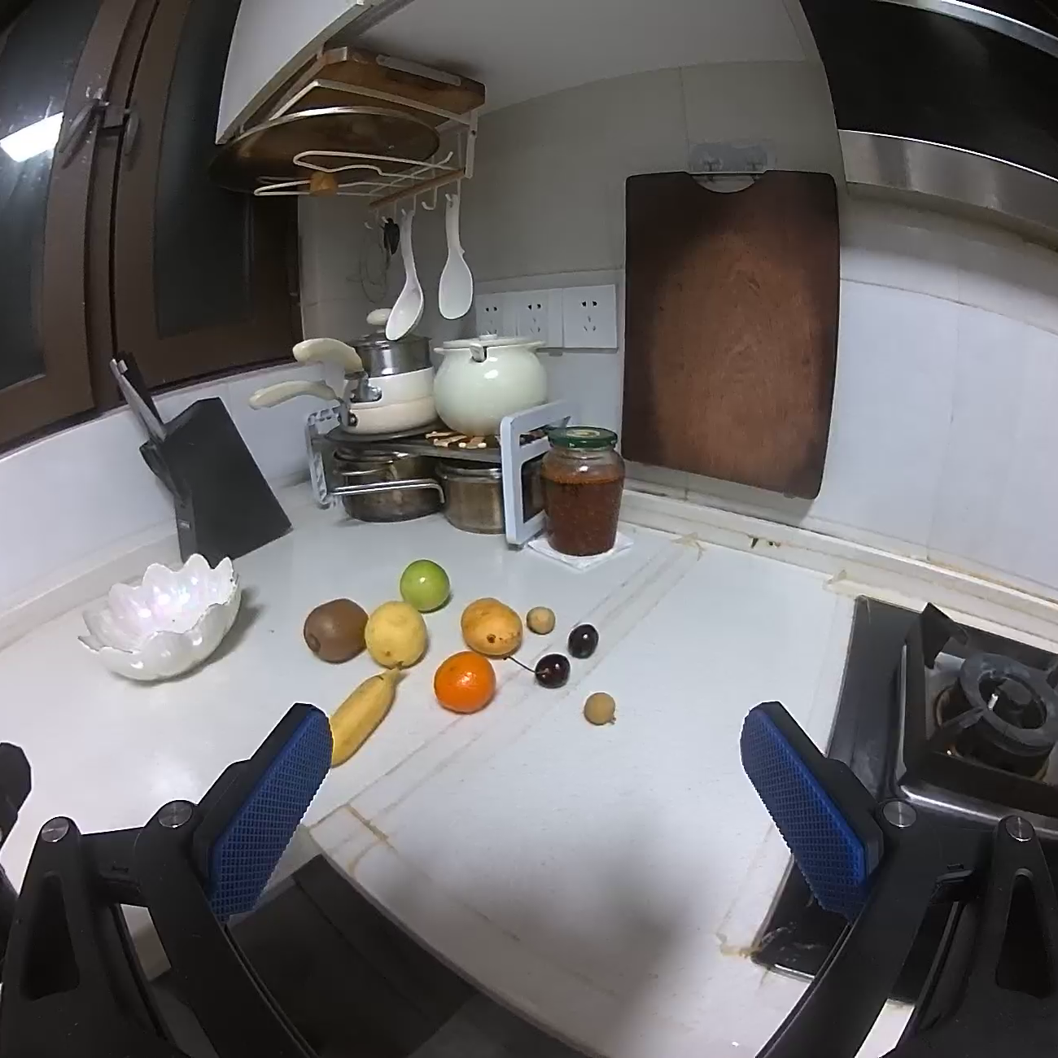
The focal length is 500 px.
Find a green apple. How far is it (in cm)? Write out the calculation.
Location: (426, 585)
Opposite edges: (405, 570), (446, 600)
Size in pixels = sqrt((446 - 405)^2 + (600 - 570)^2) = 51 px
Actual size ≈ 5.2 cm
Distance from the camera = focal length * actual size / size in pixels = 500 * 5.2 / 51 = 51.0 cm
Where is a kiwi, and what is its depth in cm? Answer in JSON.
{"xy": [334, 626], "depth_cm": 41.8}
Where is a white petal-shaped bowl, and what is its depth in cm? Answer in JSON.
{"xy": [177, 604], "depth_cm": 47.8}
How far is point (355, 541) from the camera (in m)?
0.686
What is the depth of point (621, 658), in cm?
43.2
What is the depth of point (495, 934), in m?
0.210
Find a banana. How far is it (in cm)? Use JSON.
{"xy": [353, 721], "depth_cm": 33.7}
